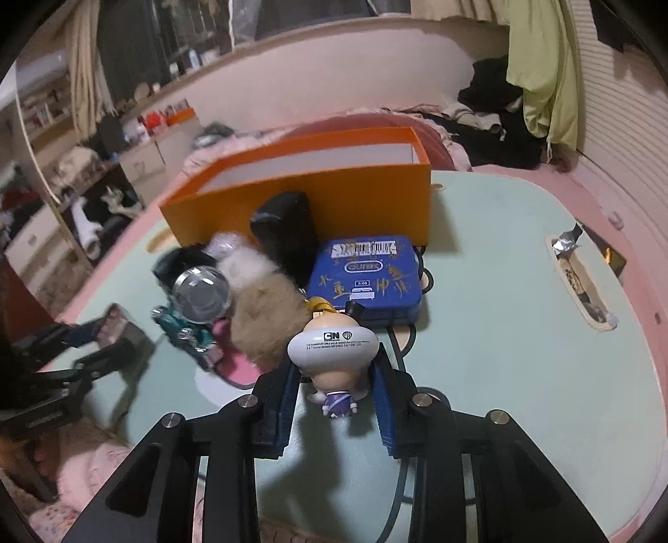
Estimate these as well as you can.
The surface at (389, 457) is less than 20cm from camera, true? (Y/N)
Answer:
Y
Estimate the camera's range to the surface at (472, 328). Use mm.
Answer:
133mm
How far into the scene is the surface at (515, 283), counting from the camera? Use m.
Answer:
0.150m
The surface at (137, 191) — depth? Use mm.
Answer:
1239mm
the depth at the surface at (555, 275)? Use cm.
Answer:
14.4cm
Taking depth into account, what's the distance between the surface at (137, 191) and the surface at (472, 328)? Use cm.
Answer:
180.1cm
